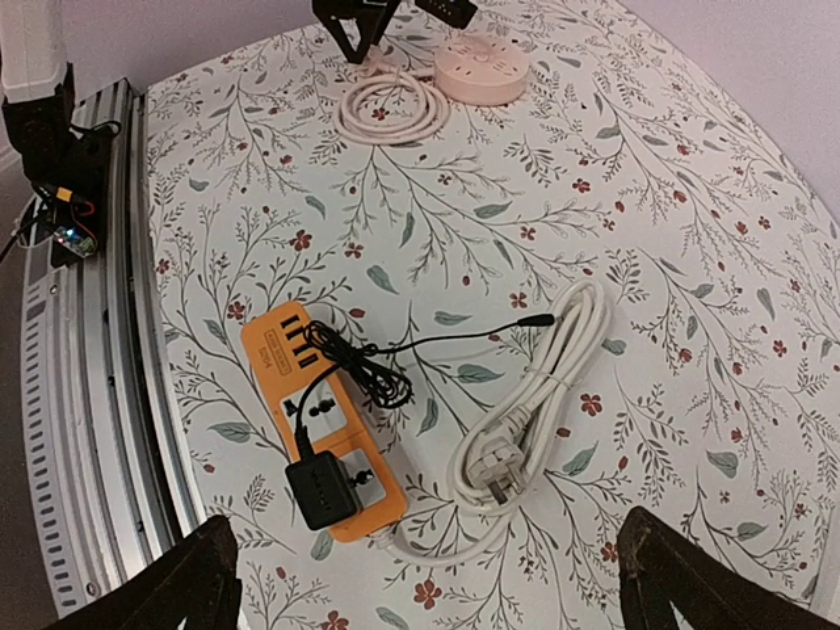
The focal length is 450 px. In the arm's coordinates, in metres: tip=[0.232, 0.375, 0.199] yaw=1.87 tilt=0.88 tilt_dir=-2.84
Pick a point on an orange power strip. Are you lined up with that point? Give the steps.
Orange power strip: at (286, 364)
Spot straight below the gripper: (430, 525)
Offset right in the picture ≈ -0.088 m
Offset up in the picture ≈ 0.099 m
Picture right, in the arm's axes = (cos(yaw), sin(yaw)) = (cos(1.87), sin(1.87)) = (-0.295, 0.956)
Picture up, in the arm's axes = (-sin(yaw), cos(yaw)) = (-0.956, -0.295)
Move = offset right × picture right + offset up × picture up = -0.088 × (-0.295, 0.956) + 0.099 × (-0.956, -0.295) = (-0.069, -0.113) m
Target = tip + move = (0.232, 0.375) + (-0.069, -0.113) = (0.163, 0.262) m
Length of the move = √((-0.069)² + (-0.113)²) = 0.132 m
Lined up (within 0.02 m)? 0.132 ≥ 0.02, so no
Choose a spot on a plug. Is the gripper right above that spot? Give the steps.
Plug: at (322, 486)
Spot straight below the gripper: (430, 525)
Offset right in the picture ≈ -0.050 m
Offset up in the picture ≈ 0.021 m
Picture right, in the arm's axes = (cos(yaw), sin(yaw)) = (cos(1.87), sin(1.87)) = (-0.295, 0.956)
Picture up, in the arm's axes = (-sin(yaw), cos(yaw)) = (-0.956, -0.295)
Move = offset right × picture right + offset up × picture up = -0.050 × (-0.295, 0.956) + 0.021 × (-0.956, -0.295) = (-0.005, -0.054) m
Target = tip + move = (0.232, 0.375) + (-0.005, -0.054) = (0.227, 0.321) m
Length of the move = √((-0.005)² + (-0.054)²) = 0.054 m
Lined up (within 0.02 m)? 0.054 ≥ 0.02, so no
